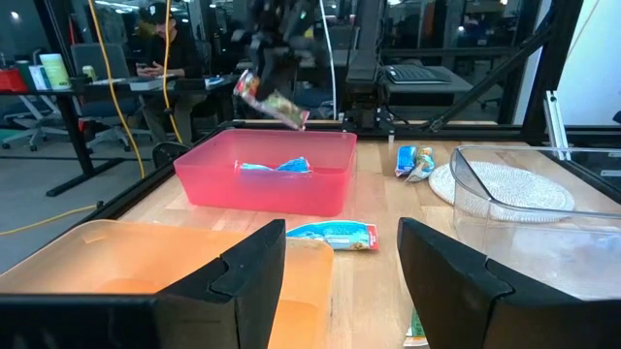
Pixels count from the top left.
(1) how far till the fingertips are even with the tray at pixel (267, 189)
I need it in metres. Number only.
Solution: 0.314
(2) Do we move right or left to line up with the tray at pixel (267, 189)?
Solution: left
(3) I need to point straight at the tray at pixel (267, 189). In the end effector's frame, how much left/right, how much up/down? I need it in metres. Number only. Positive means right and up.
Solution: (-0.076, -0.111)
